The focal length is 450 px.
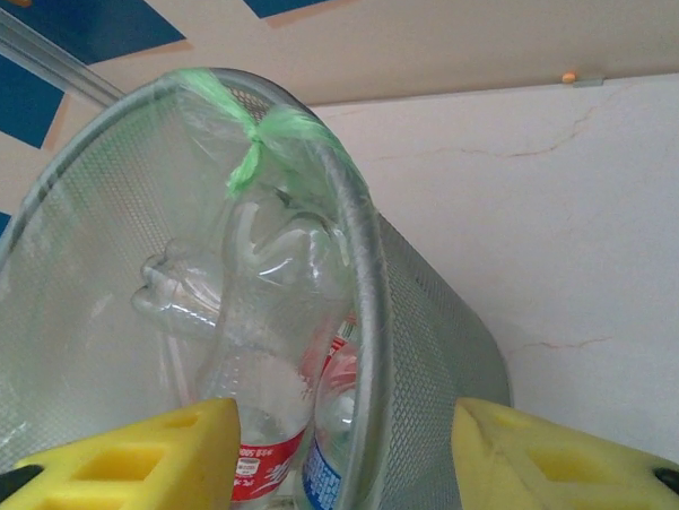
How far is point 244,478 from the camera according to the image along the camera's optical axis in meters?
0.208

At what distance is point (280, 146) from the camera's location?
159mm

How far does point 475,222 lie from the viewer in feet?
1.328

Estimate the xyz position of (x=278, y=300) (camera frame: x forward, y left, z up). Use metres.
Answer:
(0.177, 0.024, -0.018)

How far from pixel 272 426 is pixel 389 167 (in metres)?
0.330

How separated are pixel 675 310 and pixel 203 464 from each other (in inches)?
13.66

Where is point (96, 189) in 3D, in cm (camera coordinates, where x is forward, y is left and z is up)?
(24.5, 13.5, 3.6)

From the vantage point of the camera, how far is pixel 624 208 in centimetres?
34.3

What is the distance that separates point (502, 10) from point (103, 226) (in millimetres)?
344

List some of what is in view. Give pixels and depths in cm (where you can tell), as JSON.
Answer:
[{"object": "grey bin", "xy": [433, 329]}, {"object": "green bag knot", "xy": [258, 143], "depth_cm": 17.2}]

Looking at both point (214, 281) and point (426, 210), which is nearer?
point (214, 281)

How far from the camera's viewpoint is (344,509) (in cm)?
10.0

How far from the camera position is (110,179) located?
0.244 meters

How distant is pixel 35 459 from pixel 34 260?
229 millimetres

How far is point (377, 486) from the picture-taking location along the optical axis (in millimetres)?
103

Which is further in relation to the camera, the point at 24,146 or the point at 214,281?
the point at 24,146

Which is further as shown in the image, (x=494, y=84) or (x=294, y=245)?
(x=494, y=84)

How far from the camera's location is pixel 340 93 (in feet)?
1.797
